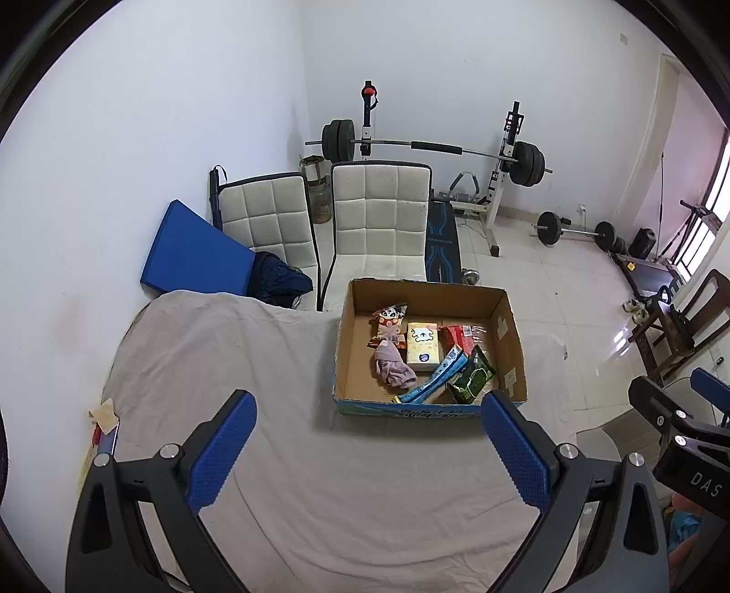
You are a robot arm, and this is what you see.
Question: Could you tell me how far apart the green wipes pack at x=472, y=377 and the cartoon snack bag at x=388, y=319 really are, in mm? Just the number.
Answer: 195

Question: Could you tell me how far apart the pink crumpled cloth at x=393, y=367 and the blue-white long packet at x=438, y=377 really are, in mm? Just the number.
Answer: 85

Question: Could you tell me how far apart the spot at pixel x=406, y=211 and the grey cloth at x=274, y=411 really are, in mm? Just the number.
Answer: 856

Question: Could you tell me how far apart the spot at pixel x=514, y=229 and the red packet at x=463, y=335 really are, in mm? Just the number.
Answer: 1908

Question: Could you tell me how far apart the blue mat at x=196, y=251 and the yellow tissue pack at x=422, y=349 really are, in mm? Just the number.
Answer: 733

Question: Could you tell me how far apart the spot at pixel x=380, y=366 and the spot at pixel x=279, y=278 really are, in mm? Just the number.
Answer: 644

